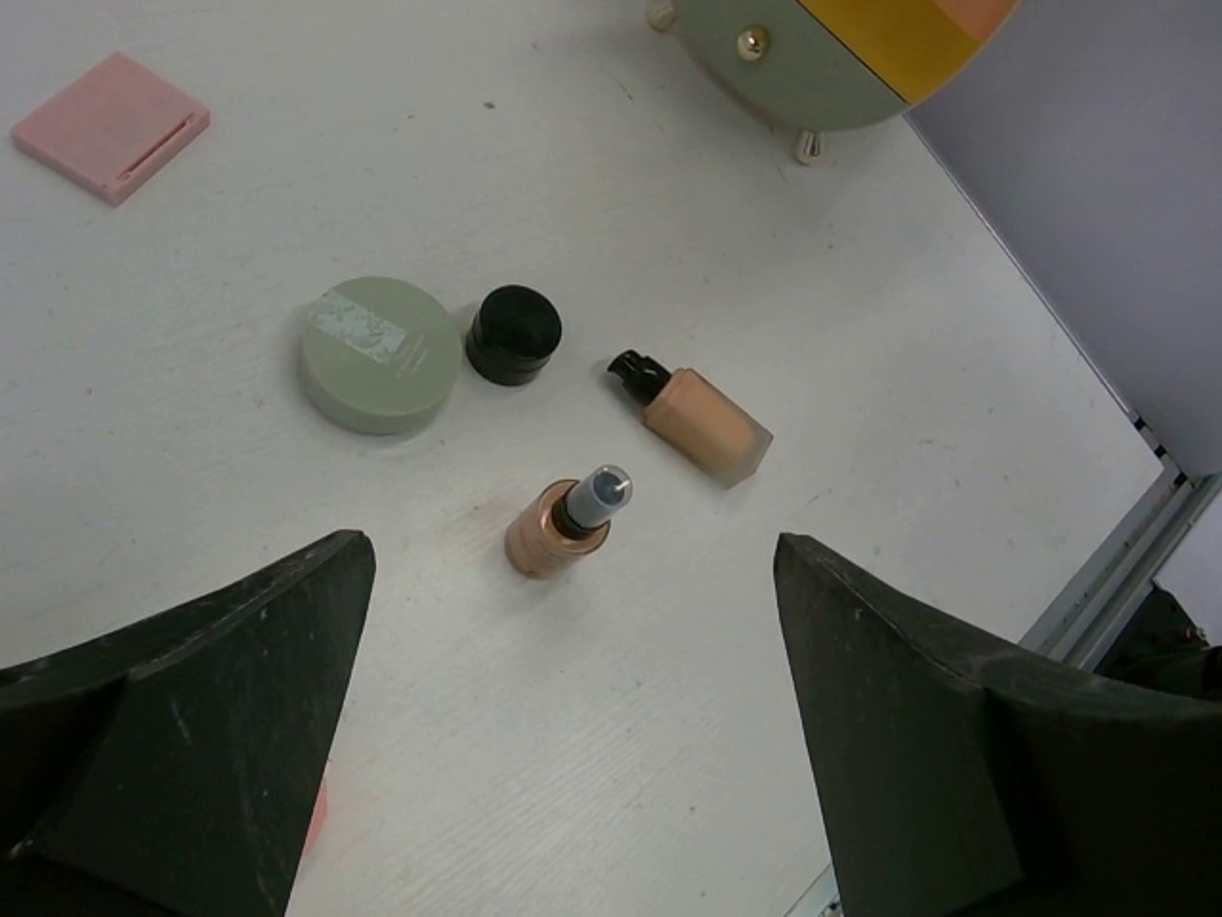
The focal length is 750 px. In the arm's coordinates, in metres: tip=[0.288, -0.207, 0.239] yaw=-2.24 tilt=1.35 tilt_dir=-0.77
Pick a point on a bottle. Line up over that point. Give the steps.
Bottle: at (690, 411)
Spot straight below the gripper: (392, 701)
Error right in the picture ≈ 0.138 m
Error up in the picture ≈ 0.159 m
Picture right, in the arm's axes = (cos(yaw), sin(yaw)) = (cos(-2.24), sin(-2.24)) = (-0.620, -0.784)
Picture up, in the arm's axes = (-sin(yaw), cos(yaw)) = (0.784, -0.620)
Move = error right · picture right + error up · picture up = 0.138 · (-0.620, -0.784) + 0.159 · (0.784, -0.620) = (0.039, -0.207) m
Goal = tip + move = (0.288, -0.207) + (0.039, -0.207) = (0.327, -0.414) m
Length of the move = √(0.039² + (-0.207)²) = 0.211 m
Already lined up (within 0.02 m)? 0.211 ≥ 0.02, so no
